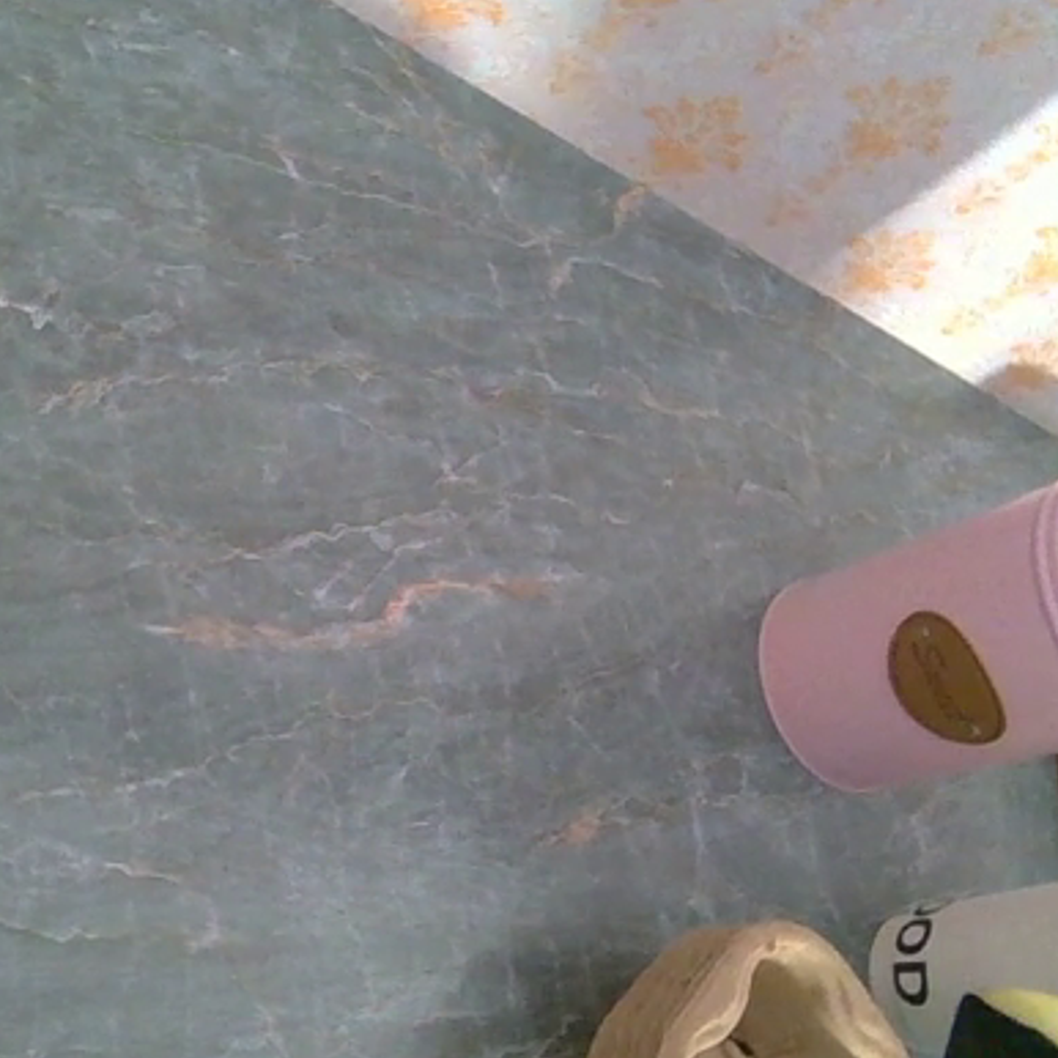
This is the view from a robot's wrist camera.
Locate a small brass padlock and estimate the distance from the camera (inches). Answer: not visible
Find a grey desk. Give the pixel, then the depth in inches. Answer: (86, 535), 14.0 inches
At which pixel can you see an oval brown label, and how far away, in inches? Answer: (946, 678), 16.5 inches
